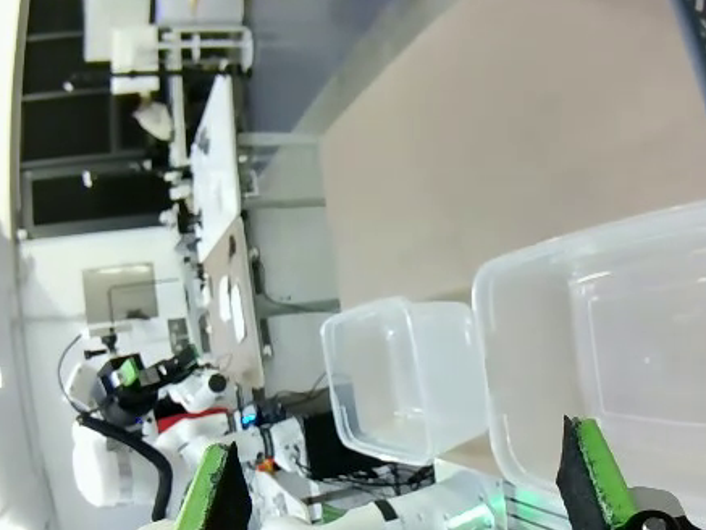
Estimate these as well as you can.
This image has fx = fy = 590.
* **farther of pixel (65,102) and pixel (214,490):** Pixel (65,102).
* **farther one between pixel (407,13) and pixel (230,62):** Pixel (230,62).
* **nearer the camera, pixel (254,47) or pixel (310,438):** Pixel (310,438).
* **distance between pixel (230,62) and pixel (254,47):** 40cm.
